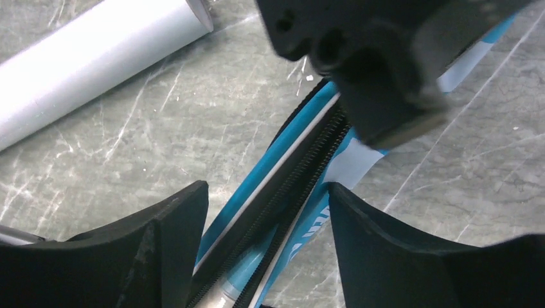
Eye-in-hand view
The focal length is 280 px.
depth to the spot at x=48, y=236: 34 cm
depth to the spot at x=46, y=149: 33 cm
depth to the spot at x=64, y=237: 34 cm
